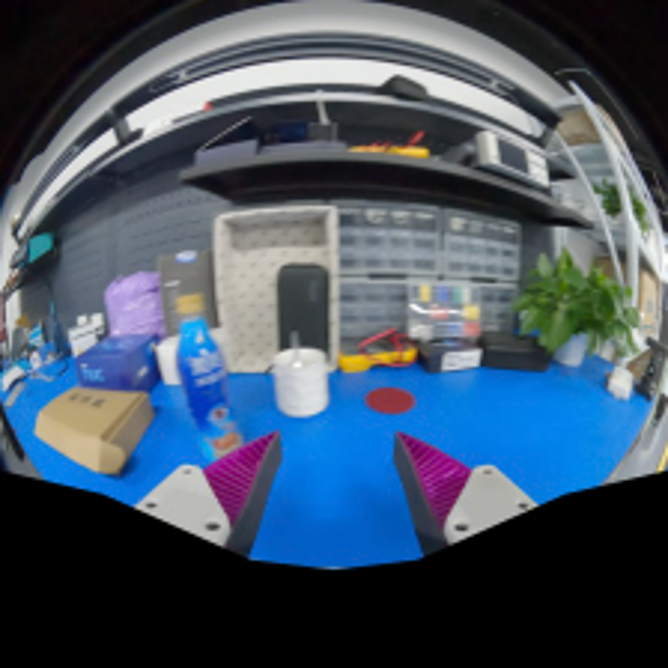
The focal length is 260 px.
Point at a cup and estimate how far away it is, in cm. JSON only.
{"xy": [299, 383], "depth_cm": 38.5}
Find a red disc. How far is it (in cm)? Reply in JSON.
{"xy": [389, 395], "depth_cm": 46.8}
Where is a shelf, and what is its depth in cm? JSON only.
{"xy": [359, 174], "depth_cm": 51.9}
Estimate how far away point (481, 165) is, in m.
0.391
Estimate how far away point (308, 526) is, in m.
0.218
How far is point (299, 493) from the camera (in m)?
0.263
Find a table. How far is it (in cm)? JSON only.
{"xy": [448, 418], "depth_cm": 39.0}
